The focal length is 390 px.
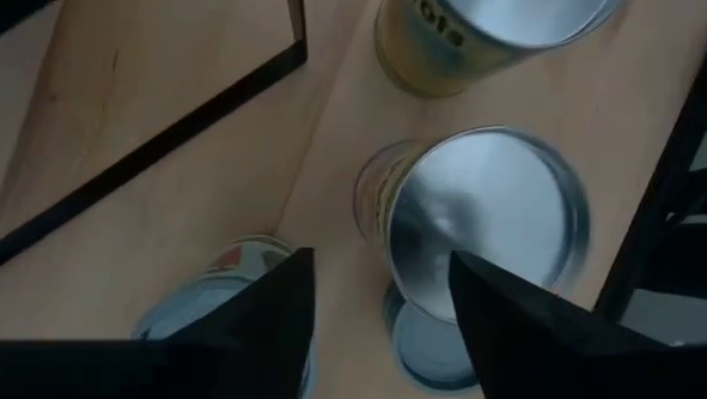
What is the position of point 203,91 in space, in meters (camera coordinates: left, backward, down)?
(0.078, -0.200, -0.056)

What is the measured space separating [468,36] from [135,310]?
0.21 m

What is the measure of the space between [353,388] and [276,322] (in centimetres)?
18.2

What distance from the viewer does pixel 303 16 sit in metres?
0.20

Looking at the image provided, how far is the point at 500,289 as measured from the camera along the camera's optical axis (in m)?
0.08

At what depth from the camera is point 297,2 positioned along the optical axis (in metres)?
0.20

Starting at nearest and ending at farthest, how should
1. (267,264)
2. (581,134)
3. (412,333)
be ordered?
(267,264), (412,333), (581,134)

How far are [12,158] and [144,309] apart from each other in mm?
101

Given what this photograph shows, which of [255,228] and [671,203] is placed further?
[671,203]

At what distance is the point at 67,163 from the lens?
19.6cm

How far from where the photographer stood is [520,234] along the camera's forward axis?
0.386ft

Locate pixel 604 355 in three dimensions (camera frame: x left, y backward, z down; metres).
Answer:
(-0.034, -0.052, 0.021)

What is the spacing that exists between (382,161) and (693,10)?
0.693 ft

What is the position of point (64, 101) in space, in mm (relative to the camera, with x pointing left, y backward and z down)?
(146, -193, -50)

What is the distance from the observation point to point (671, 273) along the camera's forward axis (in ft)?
0.78

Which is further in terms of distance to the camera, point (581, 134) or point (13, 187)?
point (581, 134)

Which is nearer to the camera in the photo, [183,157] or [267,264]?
[267,264]

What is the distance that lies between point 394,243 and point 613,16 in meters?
0.21

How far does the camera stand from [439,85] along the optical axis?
183mm

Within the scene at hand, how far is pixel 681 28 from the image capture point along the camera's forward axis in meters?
0.23

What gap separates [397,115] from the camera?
0.697 feet

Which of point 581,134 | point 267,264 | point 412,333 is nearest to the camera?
point 267,264

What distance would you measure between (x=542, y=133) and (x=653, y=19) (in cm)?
9.4
